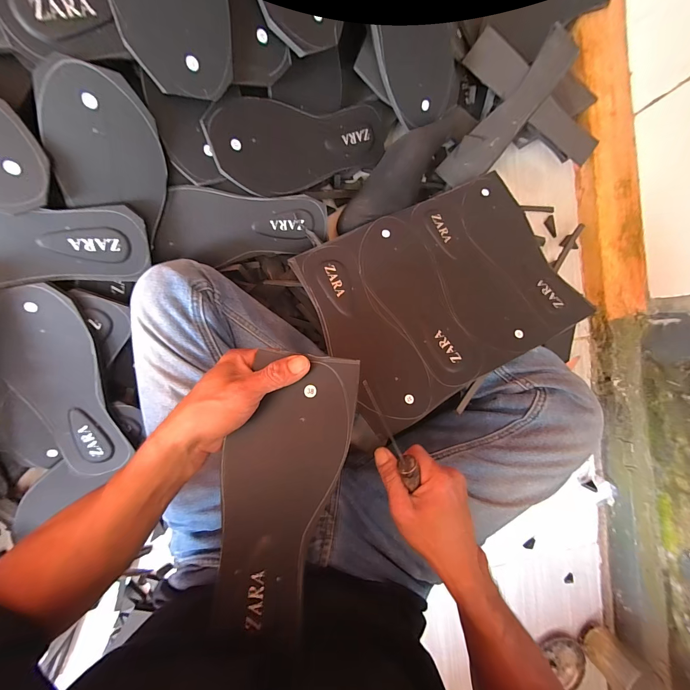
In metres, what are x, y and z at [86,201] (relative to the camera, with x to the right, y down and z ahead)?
(-0.276, -0.154, 0.331)

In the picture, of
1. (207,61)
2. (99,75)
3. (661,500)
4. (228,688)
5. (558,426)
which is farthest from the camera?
(661,500)

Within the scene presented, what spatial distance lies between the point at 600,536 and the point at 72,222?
957mm

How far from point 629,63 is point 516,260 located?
16.11 inches

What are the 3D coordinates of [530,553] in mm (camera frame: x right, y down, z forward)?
(340, 384, 569)

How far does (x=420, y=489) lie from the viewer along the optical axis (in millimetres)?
292

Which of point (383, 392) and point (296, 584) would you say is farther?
point (383, 392)

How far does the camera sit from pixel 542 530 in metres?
0.568

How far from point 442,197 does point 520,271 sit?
15.3 centimetres

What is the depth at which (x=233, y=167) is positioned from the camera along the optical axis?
1.206 ft

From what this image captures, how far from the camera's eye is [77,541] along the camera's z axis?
22.9 cm

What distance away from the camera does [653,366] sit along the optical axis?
1.734 ft

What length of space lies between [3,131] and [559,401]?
619mm

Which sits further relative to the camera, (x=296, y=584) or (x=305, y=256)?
(x=305, y=256)

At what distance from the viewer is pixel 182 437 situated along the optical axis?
0.236 meters

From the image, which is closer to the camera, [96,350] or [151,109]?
[151,109]

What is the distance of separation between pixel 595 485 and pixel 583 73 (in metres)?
0.714

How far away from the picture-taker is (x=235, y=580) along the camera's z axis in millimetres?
256

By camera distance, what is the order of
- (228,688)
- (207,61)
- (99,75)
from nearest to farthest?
(228,688), (99,75), (207,61)

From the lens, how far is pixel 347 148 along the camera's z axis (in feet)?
1.446

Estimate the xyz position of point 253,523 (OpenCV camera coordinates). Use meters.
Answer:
(-0.078, 0.151, 0.262)

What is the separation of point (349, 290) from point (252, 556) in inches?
11.86

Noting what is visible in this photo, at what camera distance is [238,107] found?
0.356 meters
